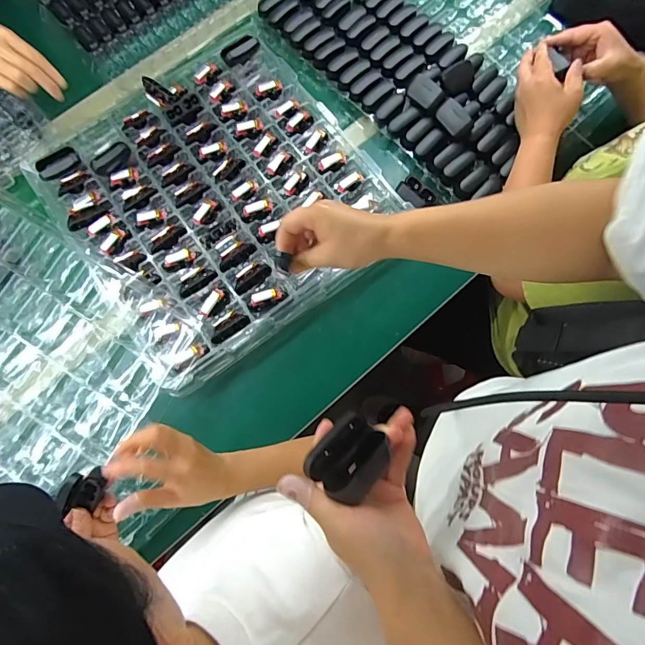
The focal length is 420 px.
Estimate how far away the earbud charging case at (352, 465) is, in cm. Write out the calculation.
Edge pixels: (382, 429), (326, 494)
True size ≈ 6.7 cm
Apparent size = √((382 − 326)² + (494 − 429)²) = 86 px
Depth = focal length × true size ÷ apparent size = 420 × 6.7 ÷ 86 = 32.7 cm
